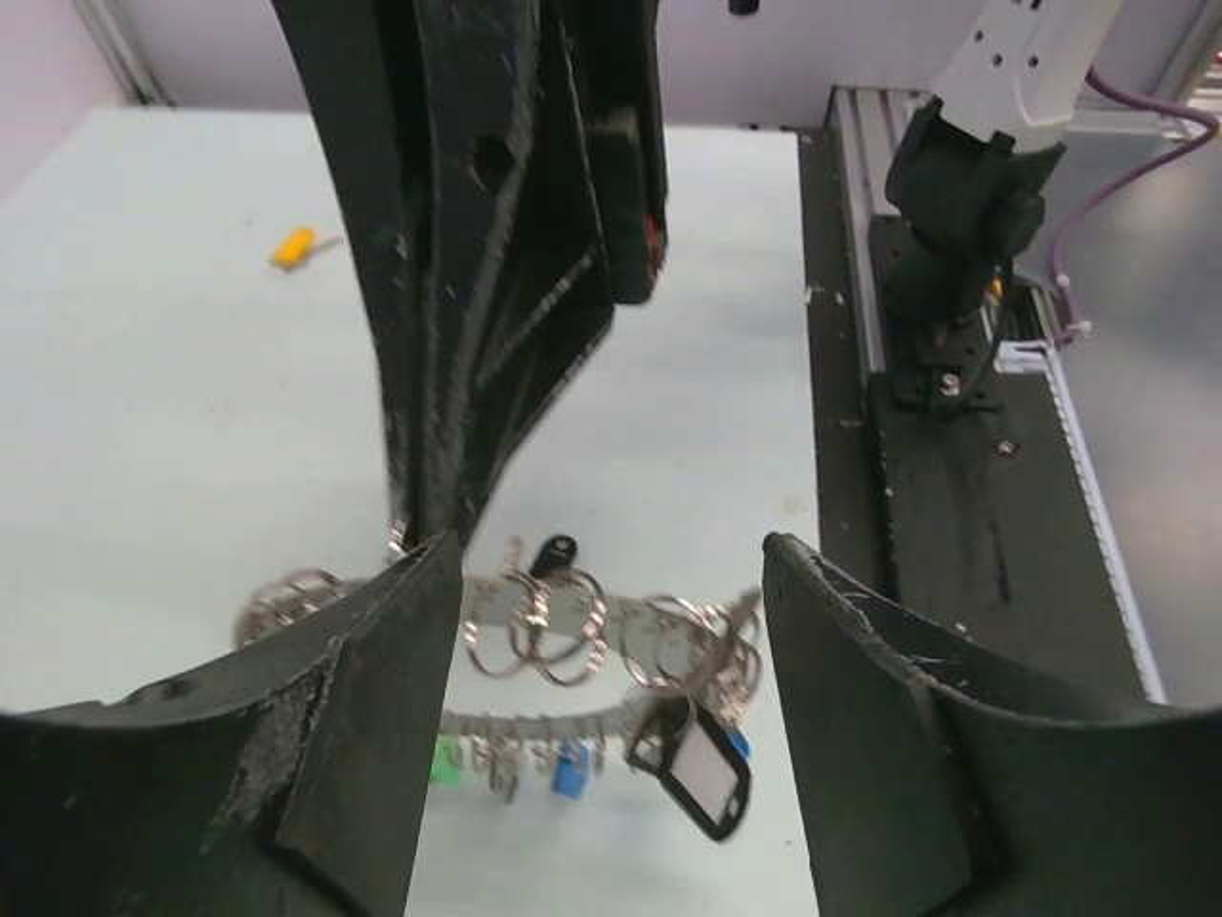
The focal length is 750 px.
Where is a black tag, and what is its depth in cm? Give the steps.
Pixel: (558, 553)
Opposite edges: (532, 565), (576, 543)
Size in the image = sqrt((576 - 532)^2 + (565 - 543)^2) = 49 px
Real size ≈ 2.8 cm
Depth = focal length * real size / size in the image = 750 * 2.8 / 49 = 42.9 cm
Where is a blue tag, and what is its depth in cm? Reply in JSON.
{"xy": [569, 778], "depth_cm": 35.4}
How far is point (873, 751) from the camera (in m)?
0.087
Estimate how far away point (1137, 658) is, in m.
0.385
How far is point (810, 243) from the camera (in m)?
0.606
